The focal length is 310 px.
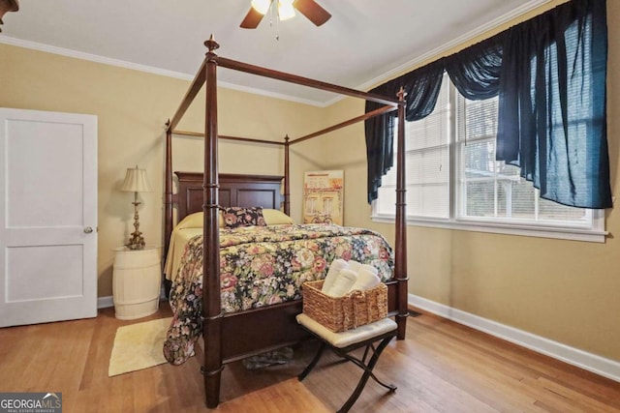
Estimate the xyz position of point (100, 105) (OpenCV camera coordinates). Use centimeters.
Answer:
(-227, -109, 333)

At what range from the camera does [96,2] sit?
2.41 meters

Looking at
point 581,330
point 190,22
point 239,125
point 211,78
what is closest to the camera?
point 211,78

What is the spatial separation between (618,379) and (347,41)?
3326 millimetres

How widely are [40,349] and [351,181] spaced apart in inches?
141

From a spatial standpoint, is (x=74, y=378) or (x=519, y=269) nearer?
(x=74, y=378)

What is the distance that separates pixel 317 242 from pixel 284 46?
6.81 feet

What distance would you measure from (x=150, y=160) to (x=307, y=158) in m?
2.14

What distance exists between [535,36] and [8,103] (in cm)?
466

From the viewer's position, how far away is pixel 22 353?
2.33 metres

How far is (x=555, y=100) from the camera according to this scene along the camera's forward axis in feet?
7.26

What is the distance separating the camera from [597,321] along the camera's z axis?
2.11m

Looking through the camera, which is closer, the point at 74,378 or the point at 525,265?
the point at 74,378

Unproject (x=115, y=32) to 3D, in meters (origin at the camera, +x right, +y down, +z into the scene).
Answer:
(-1.78, -1.60, 2.83)

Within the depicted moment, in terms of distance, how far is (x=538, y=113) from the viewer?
7.48ft

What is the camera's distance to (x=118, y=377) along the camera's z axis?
2029mm

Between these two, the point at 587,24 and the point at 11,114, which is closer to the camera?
the point at 587,24

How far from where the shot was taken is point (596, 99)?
2033mm

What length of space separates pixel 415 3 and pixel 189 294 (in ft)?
8.84

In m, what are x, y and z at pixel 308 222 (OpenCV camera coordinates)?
(-0.02, 0.24, 4.49)

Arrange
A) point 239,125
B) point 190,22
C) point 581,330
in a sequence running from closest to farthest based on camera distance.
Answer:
point 581,330 < point 190,22 < point 239,125

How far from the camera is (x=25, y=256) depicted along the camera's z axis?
2.88 meters

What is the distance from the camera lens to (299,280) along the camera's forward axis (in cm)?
212
